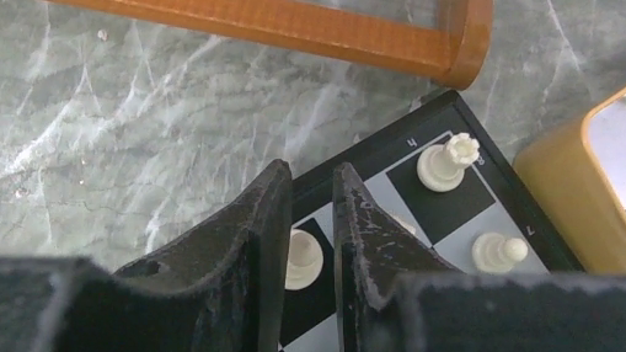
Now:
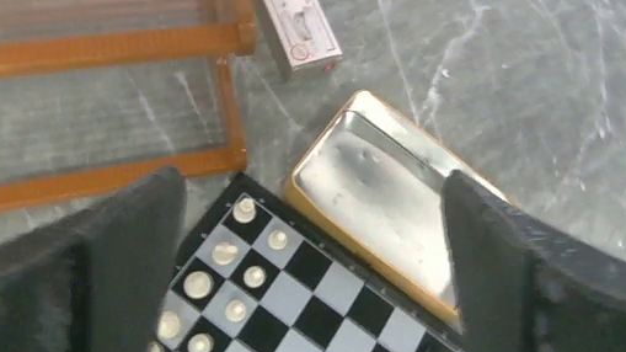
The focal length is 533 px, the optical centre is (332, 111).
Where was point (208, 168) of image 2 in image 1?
[398, 54]
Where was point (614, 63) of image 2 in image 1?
out of view
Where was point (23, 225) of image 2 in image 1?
[33, 41]
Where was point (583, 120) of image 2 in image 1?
out of view
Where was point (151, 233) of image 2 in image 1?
on the gripper
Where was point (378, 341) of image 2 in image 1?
out of view
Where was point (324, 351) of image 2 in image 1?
out of view
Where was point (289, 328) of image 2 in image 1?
out of view
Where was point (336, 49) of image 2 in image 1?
out of view
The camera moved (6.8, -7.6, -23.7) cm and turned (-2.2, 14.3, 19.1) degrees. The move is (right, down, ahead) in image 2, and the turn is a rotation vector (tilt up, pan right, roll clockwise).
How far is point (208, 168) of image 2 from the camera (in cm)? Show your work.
In image 1: (398, 54)
Lens distortion: small
Without the rotation = (398, 54) rotated by (2.2, -14.3, -19.1) degrees = (241, 37)
Disparity in y = 37 - 168 = -131 px
Pixels from centre = 37 - 111 = -74 px
Depth = (focal length * move down - pixels from centre * move ahead) / disparity = (533 * (-7.6) - (-74) * (-23.7)) / (-131) = (-4050.8 - 1753.8) / (-131) = -5804.6 / (-131) = 44.3 cm
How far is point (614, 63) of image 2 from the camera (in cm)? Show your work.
In image 1: out of view, so can't triangulate
Depth by eye ≈ 64.2 cm
